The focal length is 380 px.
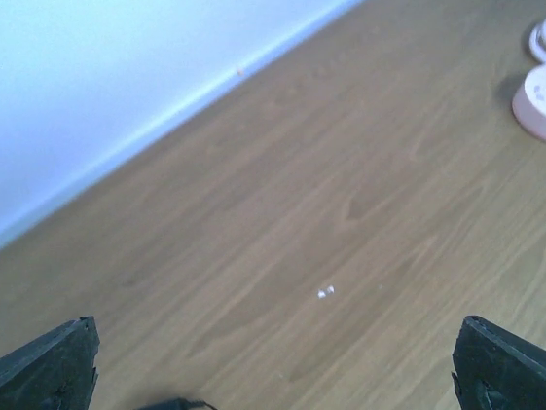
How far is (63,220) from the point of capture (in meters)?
0.394

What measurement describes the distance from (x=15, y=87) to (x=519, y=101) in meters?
0.505

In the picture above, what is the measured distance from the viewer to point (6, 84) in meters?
0.319

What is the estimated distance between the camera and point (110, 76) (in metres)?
0.385

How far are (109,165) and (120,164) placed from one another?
0.017 metres

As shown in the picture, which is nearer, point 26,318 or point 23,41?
point 23,41

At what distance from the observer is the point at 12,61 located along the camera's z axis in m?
0.312

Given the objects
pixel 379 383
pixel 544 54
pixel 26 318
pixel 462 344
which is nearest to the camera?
pixel 462 344

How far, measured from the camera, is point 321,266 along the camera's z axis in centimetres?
35.2

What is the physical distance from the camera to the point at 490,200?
1.239 feet

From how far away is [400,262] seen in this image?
1.147ft

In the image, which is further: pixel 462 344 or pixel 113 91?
pixel 113 91

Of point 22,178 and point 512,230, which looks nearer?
point 512,230

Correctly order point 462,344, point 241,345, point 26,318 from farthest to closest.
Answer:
point 26,318, point 241,345, point 462,344

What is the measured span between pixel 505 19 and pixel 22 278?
0.670 metres

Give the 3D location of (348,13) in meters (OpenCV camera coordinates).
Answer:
(0.111, -0.279, 0.554)

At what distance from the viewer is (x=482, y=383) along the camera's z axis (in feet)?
0.266

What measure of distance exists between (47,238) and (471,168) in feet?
1.456

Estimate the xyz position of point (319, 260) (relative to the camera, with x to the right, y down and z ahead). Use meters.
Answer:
(0.043, 0.051, 0.355)

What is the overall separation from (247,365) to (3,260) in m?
0.266

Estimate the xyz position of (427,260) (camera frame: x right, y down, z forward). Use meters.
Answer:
(0.142, 0.051, 0.349)

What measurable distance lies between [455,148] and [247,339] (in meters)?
0.295

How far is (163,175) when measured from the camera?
417mm
